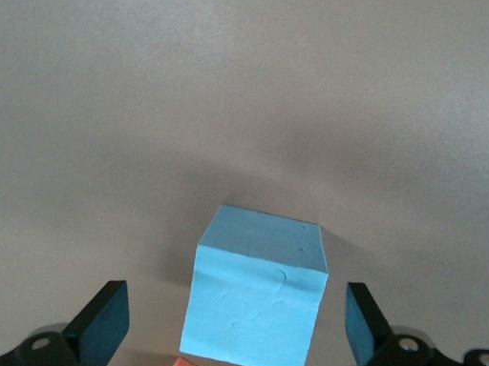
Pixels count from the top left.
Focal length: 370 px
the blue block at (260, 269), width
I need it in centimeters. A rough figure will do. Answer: About 6 centimeters
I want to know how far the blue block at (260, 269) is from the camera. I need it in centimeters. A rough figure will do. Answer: About 17 centimeters
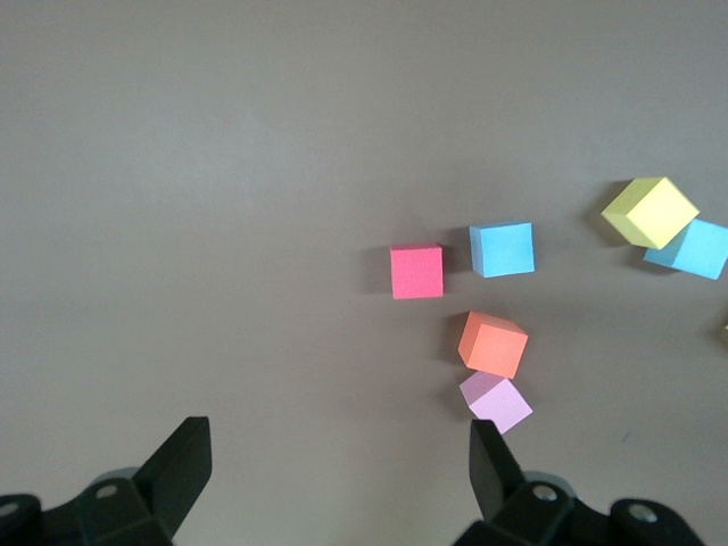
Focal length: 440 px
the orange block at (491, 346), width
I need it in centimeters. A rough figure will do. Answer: About 8 centimeters
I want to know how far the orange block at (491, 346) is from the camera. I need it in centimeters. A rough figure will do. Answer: About 55 centimeters
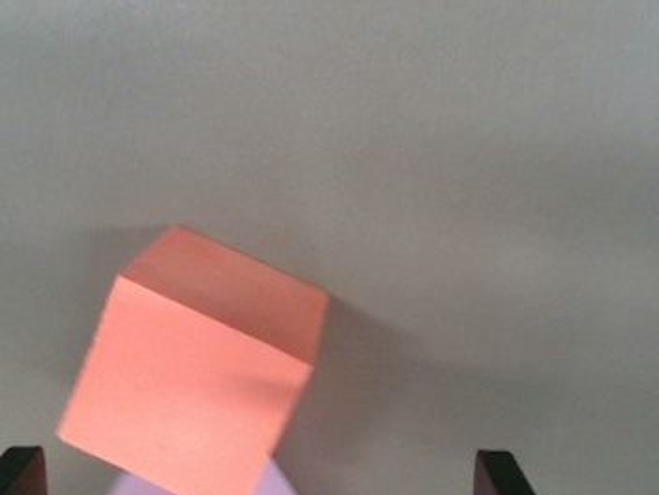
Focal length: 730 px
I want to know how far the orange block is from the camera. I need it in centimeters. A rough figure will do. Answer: About 21 centimeters
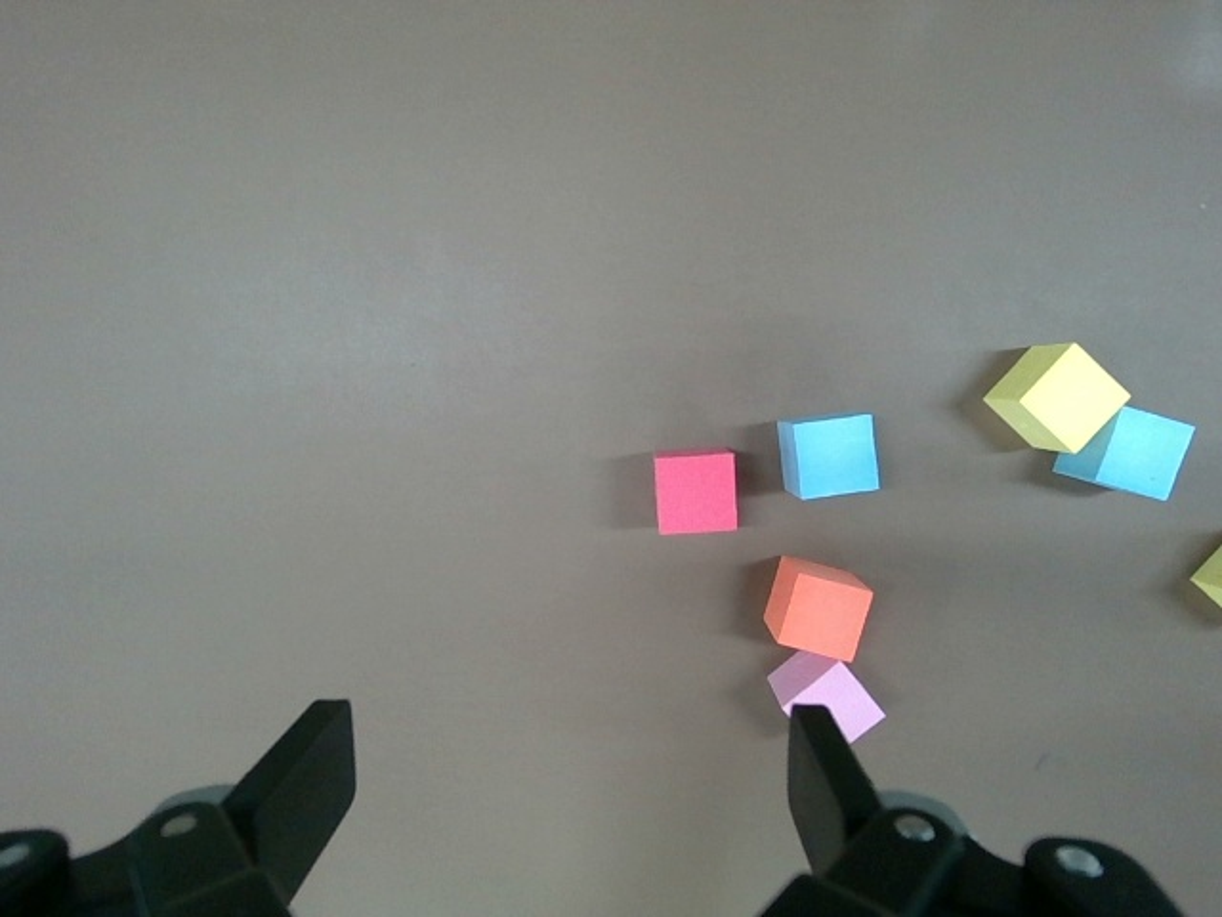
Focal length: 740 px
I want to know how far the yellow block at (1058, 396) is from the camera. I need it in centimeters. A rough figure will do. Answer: About 57 centimeters
